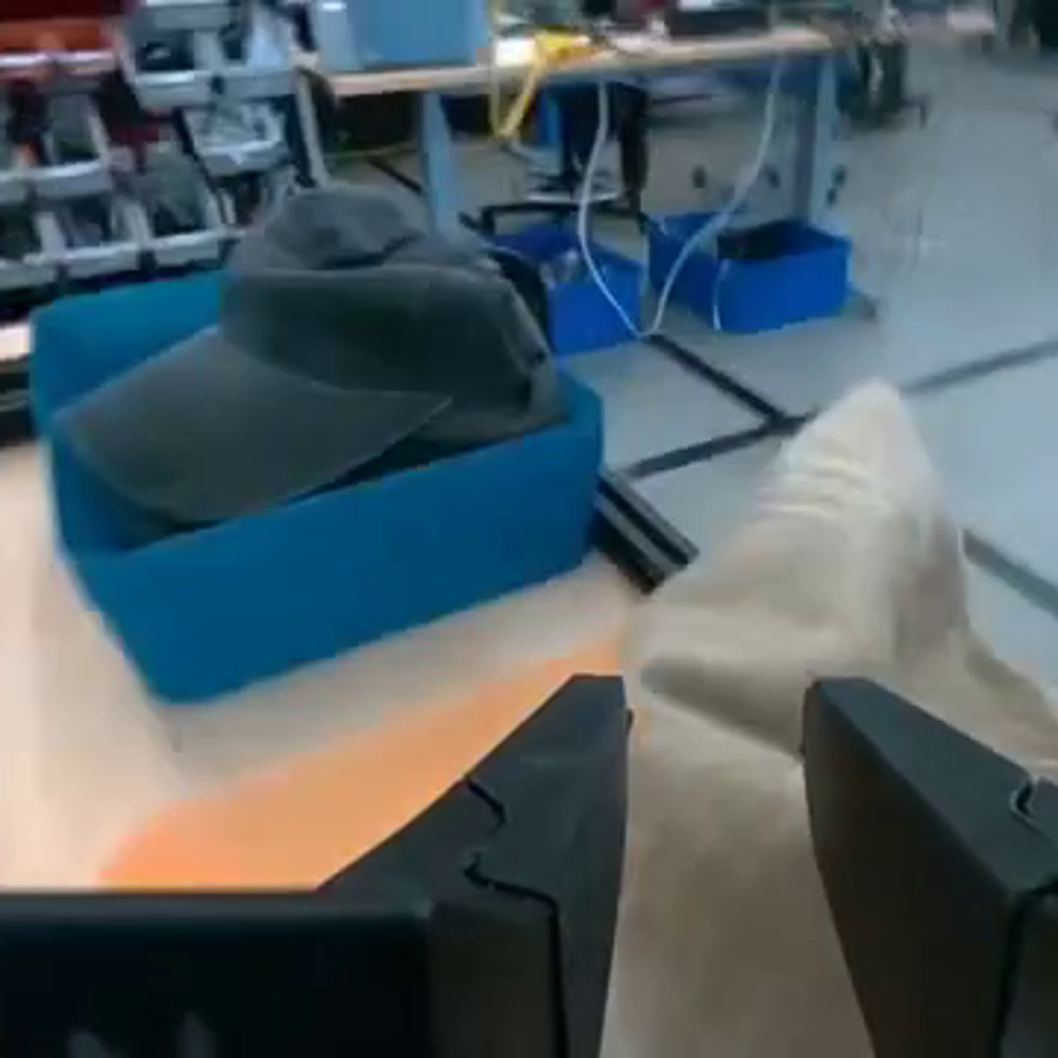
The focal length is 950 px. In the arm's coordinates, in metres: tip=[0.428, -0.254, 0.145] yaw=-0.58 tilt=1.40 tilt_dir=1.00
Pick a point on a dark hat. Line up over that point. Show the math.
Dark hat: at (339, 310)
Going straight down, the gripper lands: below the picture
Offset right in the picture ≈ -0.121 m
Offset up in the picture ≈ 0.272 m
Picture right, in the arm's axes = (cos(yaw), sin(yaw)) = (cos(-0.58), sin(-0.58)) = (0.836, -0.548)
Picture up, in the arm's axes = (-sin(yaw), cos(yaw)) = (0.548, 0.836)
Move = offset right · picture right + offset up · picture up = -0.121 · (0.836, -0.548) + 0.272 · (0.548, 0.836) = (0.048, 0.294) m
Goal = tip + move = (0.428, -0.254) + (0.048, 0.294) = (0.476, 0.040) m
Length of the move = √(0.048² + 0.294²) = 0.298 m
Already lined up (within 0.02 m)? 0.298 ≥ 0.02, so no
